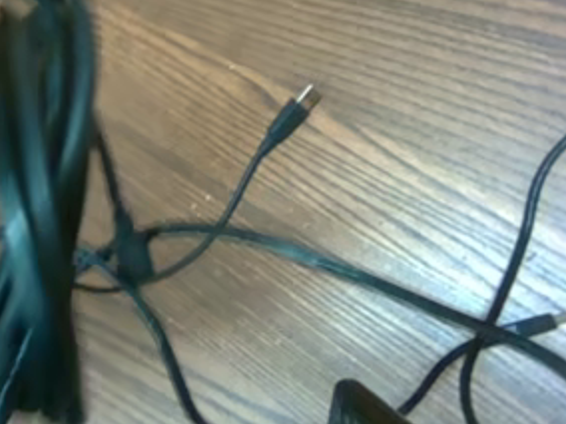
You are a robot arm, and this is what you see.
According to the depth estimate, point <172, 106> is 43.1 cm from the camera.
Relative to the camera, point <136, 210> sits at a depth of 42.3 cm.
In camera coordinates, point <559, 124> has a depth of 37.3 cm.
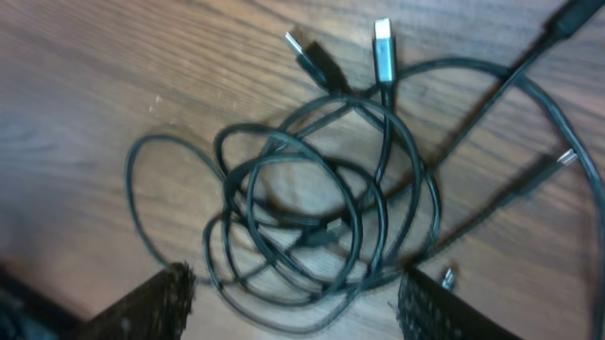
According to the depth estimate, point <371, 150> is 18.5 cm from the camera.
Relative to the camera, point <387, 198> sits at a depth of 18.9 cm.
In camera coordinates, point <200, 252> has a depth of 25.6 cm.
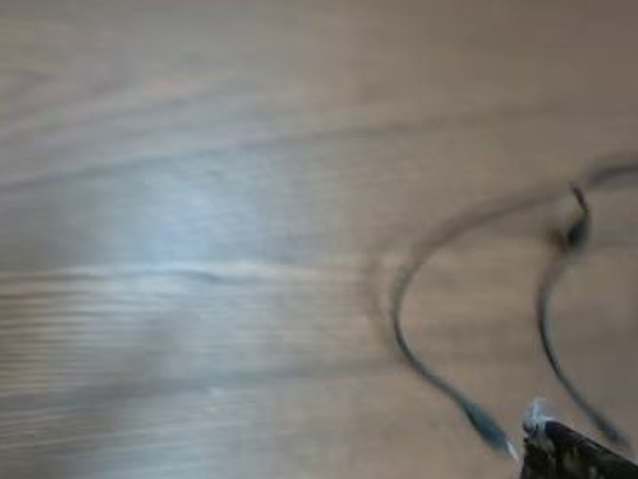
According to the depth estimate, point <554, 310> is 46.7 cm from the camera.
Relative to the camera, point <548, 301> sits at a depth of 46.6 cm.
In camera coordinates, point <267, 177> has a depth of 38.0 cm.
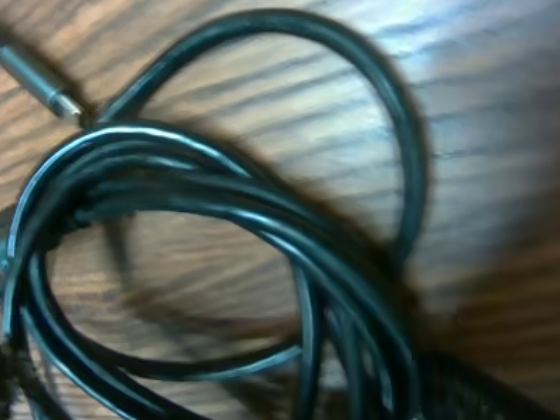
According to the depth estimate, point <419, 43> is 8.8 cm from the camera.
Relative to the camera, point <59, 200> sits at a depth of 10.5 cm.
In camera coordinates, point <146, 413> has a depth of 11.2 cm.
